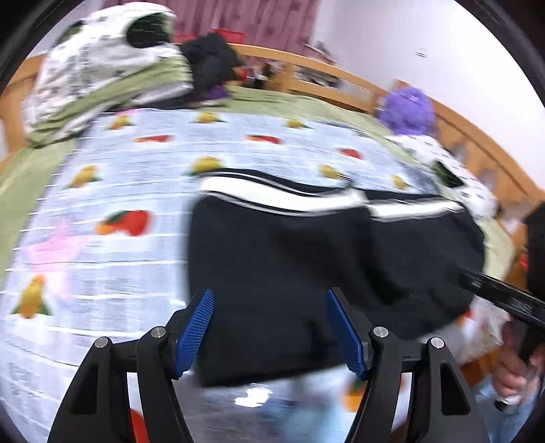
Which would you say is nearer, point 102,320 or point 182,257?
point 102,320

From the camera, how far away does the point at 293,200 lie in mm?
265

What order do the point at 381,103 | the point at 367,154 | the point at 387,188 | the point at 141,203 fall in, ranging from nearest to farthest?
the point at 141,203 → the point at 387,188 → the point at 367,154 → the point at 381,103

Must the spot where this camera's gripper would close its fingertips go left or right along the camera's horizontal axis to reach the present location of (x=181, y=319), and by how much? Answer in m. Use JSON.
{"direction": "left", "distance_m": 0.038}

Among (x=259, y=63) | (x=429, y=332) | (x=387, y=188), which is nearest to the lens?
(x=429, y=332)

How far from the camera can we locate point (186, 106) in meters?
0.524

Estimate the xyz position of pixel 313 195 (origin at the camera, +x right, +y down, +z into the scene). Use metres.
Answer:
(0.062, -0.059, 0.285)

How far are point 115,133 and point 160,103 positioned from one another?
172 mm

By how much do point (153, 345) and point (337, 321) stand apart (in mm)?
82

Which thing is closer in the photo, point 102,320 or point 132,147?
point 102,320

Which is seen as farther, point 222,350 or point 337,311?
point 222,350

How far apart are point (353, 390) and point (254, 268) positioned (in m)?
0.155

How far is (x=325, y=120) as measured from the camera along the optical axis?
766mm

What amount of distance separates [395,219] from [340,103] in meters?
1.125

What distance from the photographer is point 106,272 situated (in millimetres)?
178

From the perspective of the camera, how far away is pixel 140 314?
0.533 ft

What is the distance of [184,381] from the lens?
13.3 cm

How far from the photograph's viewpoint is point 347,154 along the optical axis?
0.517 metres

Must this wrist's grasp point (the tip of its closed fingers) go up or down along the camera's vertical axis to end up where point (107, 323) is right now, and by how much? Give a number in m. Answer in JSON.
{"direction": "down", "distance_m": 0.048}

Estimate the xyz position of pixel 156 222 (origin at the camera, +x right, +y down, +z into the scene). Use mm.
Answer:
(-144, -18, 239)

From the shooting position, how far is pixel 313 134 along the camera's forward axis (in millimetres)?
540

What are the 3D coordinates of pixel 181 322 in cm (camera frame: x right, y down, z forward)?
(-3.8, 3.7, 7.9)

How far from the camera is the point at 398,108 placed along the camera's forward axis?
37.17 inches

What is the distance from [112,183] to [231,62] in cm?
62.6

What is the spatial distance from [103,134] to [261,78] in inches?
64.38

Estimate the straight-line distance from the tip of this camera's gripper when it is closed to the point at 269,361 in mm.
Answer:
66

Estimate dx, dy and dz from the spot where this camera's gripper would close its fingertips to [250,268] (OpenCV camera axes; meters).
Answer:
(-0.017, -0.006, 0.057)
